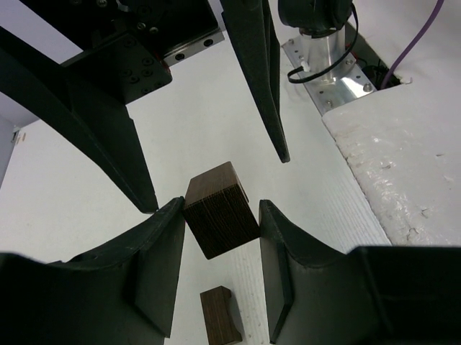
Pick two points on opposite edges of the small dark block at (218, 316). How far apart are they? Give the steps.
Real size ≈ 3.0 cm
Endpoints: (204, 320), (229, 314)
Size in the image = √((229 − 204)² + (320 − 314)²) = 26 px
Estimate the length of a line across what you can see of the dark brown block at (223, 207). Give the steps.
Real size ≈ 3.3 cm
Endpoints: (188, 224), (247, 197)
Size in the image = √((247 − 188)² + (224 − 197)²) = 65 px
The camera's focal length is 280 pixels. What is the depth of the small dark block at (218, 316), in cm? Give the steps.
Depth = focal length × real size ÷ size in the image = 280 × 3.0 ÷ 26 = 32.3 cm
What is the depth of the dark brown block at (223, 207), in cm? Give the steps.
Depth = focal length × real size ÷ size in the image = 280 × 3.3 ÷ 65 = 14.2 cm
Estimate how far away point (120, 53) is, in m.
0.153
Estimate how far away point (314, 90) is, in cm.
47.8
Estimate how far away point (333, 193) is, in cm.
37.5
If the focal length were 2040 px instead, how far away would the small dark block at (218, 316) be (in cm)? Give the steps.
Depth = focal length × real size ÷ size in the image = 2040 × 3.0 ÷ 26 = 235.4 cm
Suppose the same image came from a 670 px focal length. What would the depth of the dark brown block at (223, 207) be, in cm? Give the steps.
Depth = focal length × real size ÷ size in the image = 670 × 3.3 ÷ 65 = 34.0 cm
